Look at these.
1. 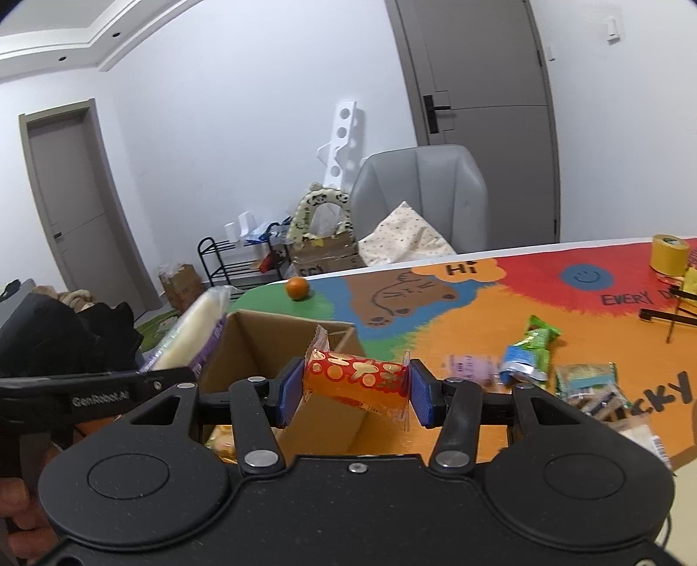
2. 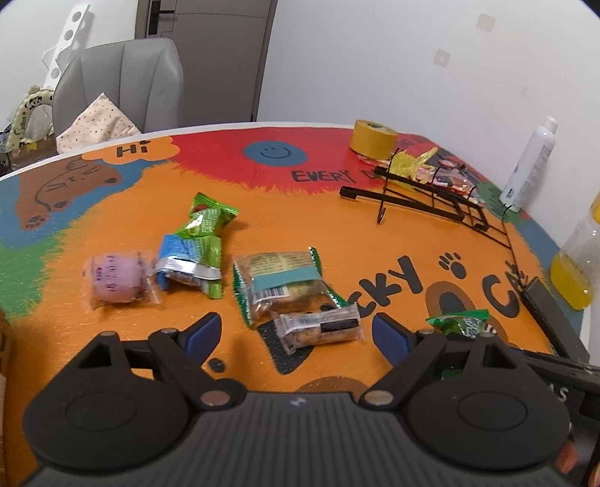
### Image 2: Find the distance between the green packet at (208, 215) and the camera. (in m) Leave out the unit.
0.22

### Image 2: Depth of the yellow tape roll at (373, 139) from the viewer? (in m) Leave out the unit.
0.43

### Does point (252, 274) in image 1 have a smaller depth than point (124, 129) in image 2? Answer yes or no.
no

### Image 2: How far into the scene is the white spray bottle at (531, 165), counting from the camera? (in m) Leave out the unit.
0.41

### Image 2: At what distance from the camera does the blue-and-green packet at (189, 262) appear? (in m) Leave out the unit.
0.19

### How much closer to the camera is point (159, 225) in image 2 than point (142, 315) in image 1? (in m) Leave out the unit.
2.29

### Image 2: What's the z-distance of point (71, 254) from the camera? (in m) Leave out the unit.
0.20

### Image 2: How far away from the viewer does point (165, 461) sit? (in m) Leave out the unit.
0.04

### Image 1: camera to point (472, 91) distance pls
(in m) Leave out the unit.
1.55

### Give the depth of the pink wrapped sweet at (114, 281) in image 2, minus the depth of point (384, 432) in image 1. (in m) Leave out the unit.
-0.12

